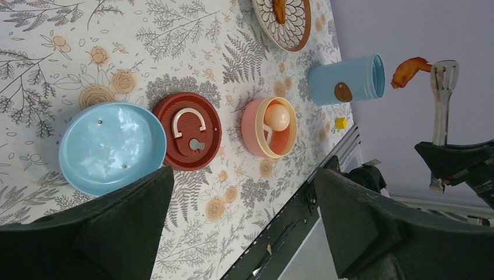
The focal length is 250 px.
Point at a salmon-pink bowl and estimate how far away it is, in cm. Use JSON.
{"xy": [278, 146], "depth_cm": 49.9}
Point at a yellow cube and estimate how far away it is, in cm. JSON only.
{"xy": [340, 122], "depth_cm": 75.8}
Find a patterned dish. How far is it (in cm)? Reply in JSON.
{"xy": [289, 34], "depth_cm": 56.0}
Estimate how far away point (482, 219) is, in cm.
75.0
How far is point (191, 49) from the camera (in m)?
0.39
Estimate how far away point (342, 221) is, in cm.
10.8
